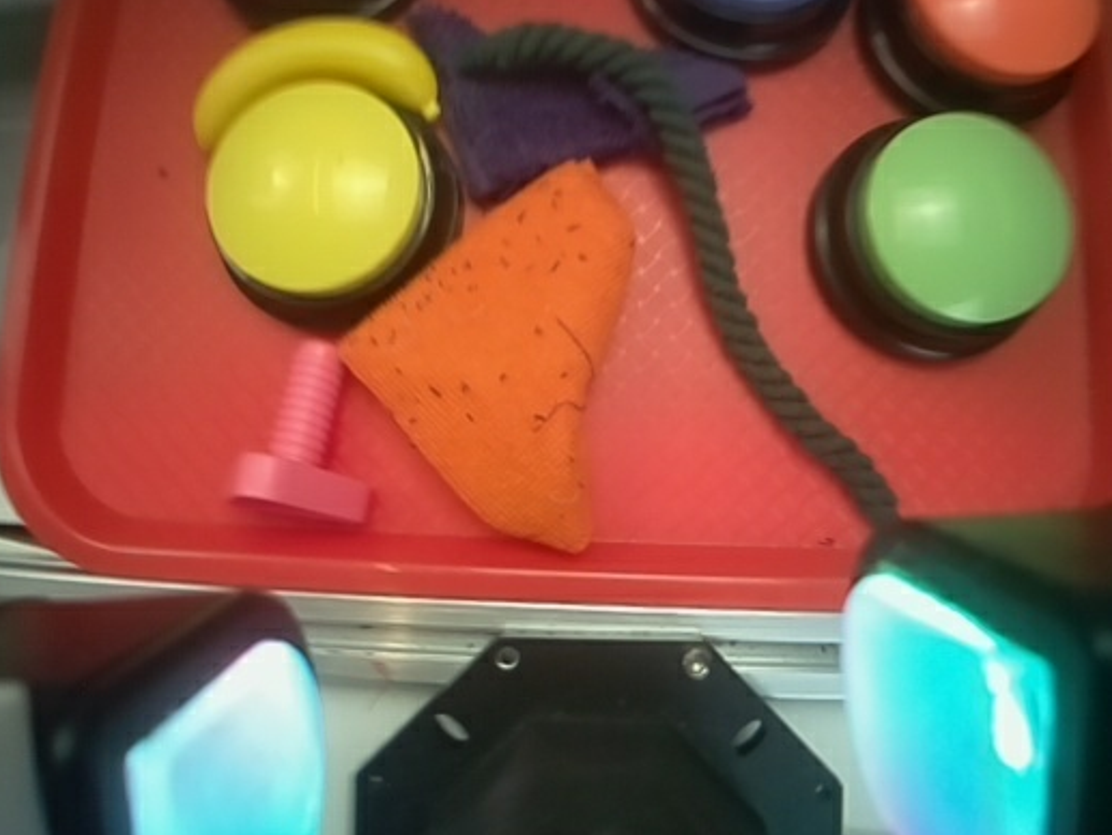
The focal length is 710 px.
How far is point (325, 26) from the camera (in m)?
0.24
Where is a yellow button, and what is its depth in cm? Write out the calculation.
Location: (317, 175)
Opposite edges: (316, 82), (316, 298)
Span in pixels = 298 - 82 = 216 px
Real span ≈ 7.2 cm
Distance = focal length × real span / span in pixels = 710 × 7.2 / 216 = 23.7 cm
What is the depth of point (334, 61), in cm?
24.0
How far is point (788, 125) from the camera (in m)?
0.26
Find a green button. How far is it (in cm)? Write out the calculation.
Location: (966, 207)
Opposite edges: (888, 143), (1043, 298)
Span in pixels = √((1043 - 888)² + (298 - 143)²) = 219 px
Real span ≈ 7.1 cm
Distance = focal length × real span / span in pixels = 710 × 7.1 / 219 = 23.0 cm
